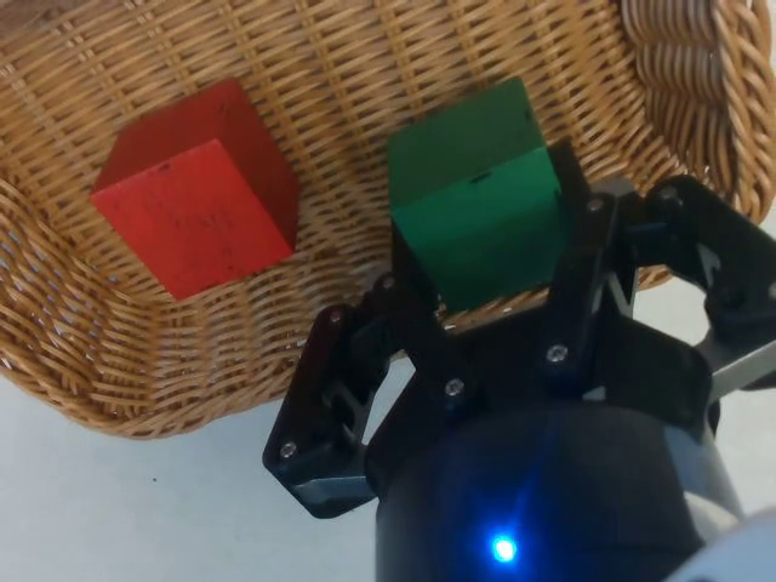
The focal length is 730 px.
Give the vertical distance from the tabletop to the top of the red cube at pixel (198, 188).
7.0 cm
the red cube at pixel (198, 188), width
6.4 cm
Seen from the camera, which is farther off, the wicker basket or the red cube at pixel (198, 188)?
The wicker basket
